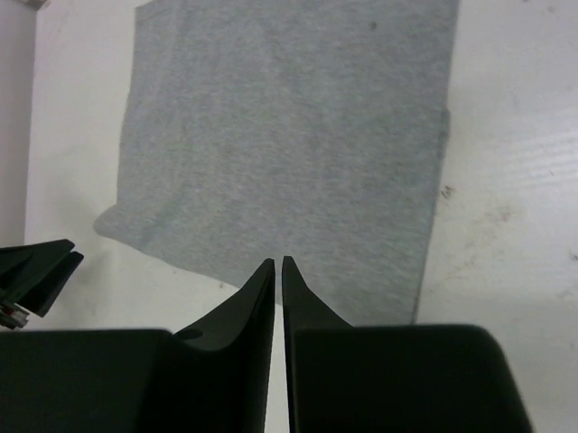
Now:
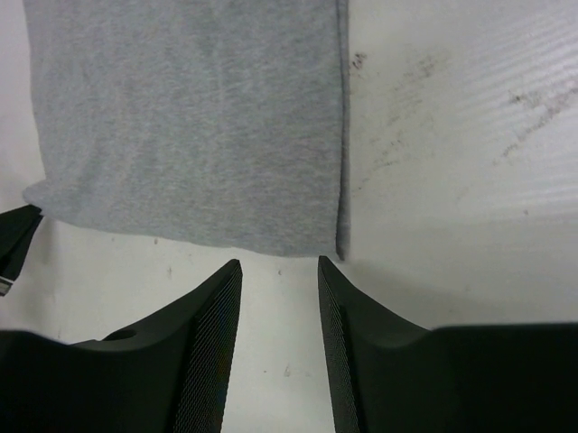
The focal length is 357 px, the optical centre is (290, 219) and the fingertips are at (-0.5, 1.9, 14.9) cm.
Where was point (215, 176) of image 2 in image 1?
[298, 247]
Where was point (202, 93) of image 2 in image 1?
[300, 177]
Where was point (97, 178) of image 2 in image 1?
[174, 216]
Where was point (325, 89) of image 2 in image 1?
[417, 208]
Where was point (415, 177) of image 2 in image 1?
[482, 294]
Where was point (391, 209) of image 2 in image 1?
[457, 315]
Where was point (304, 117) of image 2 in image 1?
[394, 224]
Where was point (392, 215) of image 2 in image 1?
[458, 320]
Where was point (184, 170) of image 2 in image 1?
[268, 234]
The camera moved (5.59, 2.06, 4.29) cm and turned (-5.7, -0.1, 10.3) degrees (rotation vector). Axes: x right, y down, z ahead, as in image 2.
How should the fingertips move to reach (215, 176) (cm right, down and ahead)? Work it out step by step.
Match in image 1: (298, 247)
Lens distortion: small
Corrected for the turn = (298, 247) rotated by (5.7, 0.1, -10.3) degrees = (300, 210)
Parallax in x = 300 - 215 = 85 px
Pixels from centre = 300 - 290 = 10 px
Depth = (focal length * move right - pixels from centre * move ahead) / parallax = (357 * 5.59 - 10 * 4.29) / 85 = (1995.63 - 42.9) / 85 = 1952.73 / 85 = 23.0 cm
Right of the camera = (x - centre x) * depth / focal length = (215 - 290) * 23.0 / 357 = -4.8 cm
Down from the camera = (y - centre y) * depth / focal length = (176 - 219) * 23.0 / 357 = -2.8 cm
From the fingertips = (right, down, depth) - fingertips = (-4.8, -2.8, 23.0) - (-0.5, 1.9, 14.9) = (-4.3, -4.7, 8.1) cm
If I closed now, would that point be between the fingertips? no
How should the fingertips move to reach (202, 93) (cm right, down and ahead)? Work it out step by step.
Match in image 1: (300, 177)
Lens distortion: small
Corrected for the turn = (300, 177) rotated by (5.7, 0.1, -10.3) degrees = (290, 139)
Parallax in x = 290 - 202 = 88 px
Pixels from centre = 290 - 290 = 0 px
Depth = (focal length * move right - pixels from centre * move ahead) / parallax = (357 * 5.59 - 0 * 4.29) / 88 = (1995.63 - 0) / 88 = 1995.63 / 88 = 22.7 cm
Right of the camera = (x - centre x) * depth / focal length = (202 - 290) * 22.7 / 357 = -5.6 cm
Down from the camera = (y - centre y) * depth / focal length = (93 - 219) * 22.7 / 357 = -8.0 cm
From the fingertips = (right, down, depth) - fingertips = (-5.6, -8.0, 22.7) - (-0.5, 1.9, 14.9) = (-5.1, -9.9, 7.8) cm
If I closed now, would that point be between the fingertips? no
